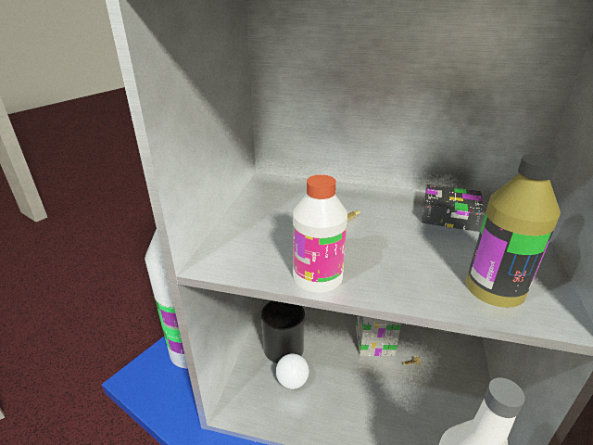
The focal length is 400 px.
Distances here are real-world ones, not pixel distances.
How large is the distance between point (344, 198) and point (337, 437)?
1.216 feet

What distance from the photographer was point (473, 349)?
767 millimetres

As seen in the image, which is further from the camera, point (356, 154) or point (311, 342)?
point (311, 342)

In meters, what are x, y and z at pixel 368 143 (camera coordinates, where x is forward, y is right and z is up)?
(0.637, 0.114, 0.126)

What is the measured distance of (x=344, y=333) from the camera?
2.626ft

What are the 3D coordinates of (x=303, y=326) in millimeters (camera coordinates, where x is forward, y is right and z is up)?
(722, 13, -187)

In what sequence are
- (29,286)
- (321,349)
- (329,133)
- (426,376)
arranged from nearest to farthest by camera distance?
1. (329,133)
2. (426,376)
3. (321,349)
4. (29,286)

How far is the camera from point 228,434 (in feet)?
2.094

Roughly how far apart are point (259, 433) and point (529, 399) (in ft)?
1.285

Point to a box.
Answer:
(453, 208)

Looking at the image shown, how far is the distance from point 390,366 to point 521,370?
0.729 feet

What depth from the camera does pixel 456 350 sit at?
0.763 m

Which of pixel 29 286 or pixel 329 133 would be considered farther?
pixel 29 286

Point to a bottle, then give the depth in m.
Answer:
(319, 236), 0.411 m

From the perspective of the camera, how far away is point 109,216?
244.8 cm

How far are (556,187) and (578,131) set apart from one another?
0.259 ft

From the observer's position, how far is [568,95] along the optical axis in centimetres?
53.6

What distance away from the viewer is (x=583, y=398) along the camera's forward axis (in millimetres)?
422

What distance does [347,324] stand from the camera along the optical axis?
0.821 m

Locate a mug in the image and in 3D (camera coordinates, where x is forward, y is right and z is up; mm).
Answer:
(283, 337), at (700, -23, -201)
